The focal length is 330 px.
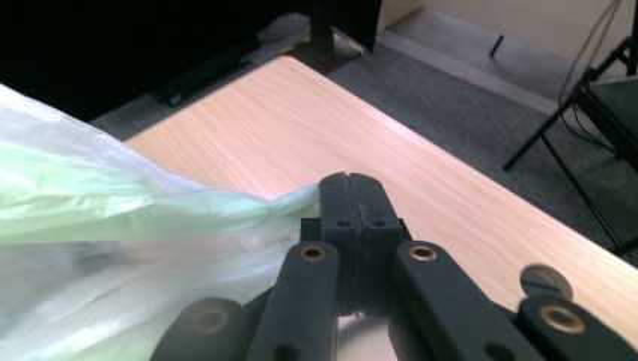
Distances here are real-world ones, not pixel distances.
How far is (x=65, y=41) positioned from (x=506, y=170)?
165.4cm

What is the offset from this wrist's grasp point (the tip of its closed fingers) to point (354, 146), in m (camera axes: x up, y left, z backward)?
(0.055, -0.044, -0.371)

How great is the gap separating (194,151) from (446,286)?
496mm

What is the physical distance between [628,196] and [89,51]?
1999 millimetres

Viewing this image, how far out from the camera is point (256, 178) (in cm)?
46.1

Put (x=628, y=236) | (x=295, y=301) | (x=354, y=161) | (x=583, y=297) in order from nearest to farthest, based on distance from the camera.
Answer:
(x=295, y=301) < (x=583, y=297) < (x=354, y=161) < (x=628, y=236)

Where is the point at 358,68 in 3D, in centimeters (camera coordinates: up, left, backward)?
(58.1, -21.2, -170.9)

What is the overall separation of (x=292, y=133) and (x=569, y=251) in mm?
385

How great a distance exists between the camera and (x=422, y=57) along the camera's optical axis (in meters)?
1.719

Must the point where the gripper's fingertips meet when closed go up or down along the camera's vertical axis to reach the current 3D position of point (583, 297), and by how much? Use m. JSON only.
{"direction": "down", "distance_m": 0.115}

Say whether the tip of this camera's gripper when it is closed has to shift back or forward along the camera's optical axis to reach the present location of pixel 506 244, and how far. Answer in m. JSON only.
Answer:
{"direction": "forward", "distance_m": 0.261}

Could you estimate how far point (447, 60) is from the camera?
169.0 centimetres

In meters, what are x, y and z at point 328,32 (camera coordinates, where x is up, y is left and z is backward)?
(0.766, -0.055, -1.698)

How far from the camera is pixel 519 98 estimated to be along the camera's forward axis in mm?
1479

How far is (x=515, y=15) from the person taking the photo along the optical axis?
1.284 meters

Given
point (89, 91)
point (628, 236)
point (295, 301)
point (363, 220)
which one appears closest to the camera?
point (295, 301)

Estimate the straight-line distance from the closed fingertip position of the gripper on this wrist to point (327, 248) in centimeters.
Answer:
4.1

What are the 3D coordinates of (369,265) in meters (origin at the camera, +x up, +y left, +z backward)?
(-0.022, -0.013, -0.083)

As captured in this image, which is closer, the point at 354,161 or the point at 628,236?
the point at 354,161

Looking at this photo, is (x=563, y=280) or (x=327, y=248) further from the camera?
(x=563, y=280)

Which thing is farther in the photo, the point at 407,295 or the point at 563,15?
the point at 563,15

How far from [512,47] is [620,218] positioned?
1038 mm

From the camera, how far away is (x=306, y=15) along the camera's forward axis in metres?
1.766

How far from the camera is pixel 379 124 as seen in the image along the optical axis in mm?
509

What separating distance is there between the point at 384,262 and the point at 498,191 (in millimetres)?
398

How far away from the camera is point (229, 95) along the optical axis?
0.581m

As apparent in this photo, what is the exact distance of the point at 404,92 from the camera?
1564mm
